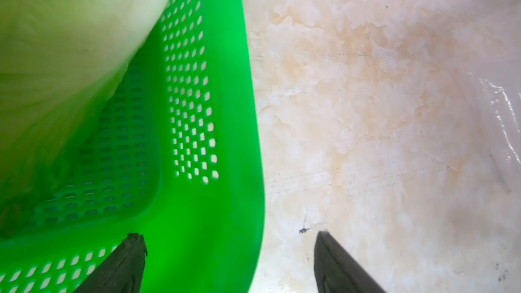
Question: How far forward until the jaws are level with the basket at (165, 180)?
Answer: Roughly 0.068m

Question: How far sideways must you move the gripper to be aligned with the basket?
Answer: Left: 0.044m

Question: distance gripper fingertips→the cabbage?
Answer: Roughly 0.115m

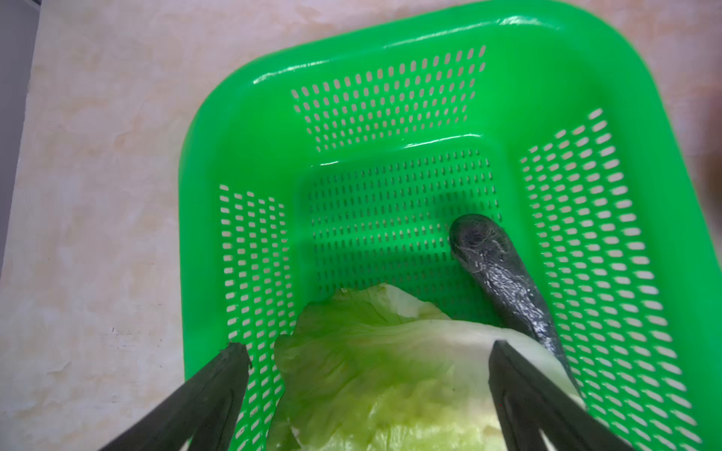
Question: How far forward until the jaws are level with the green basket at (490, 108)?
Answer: Roughly 0.154m

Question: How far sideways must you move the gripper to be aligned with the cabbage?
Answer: Right: 0.012m

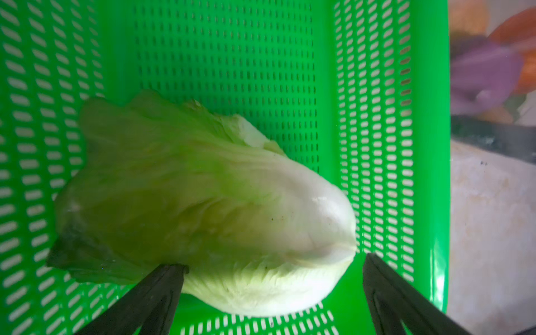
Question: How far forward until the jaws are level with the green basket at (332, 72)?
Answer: Roughly 0.154m

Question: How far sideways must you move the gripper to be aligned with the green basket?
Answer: Right: 0.068m

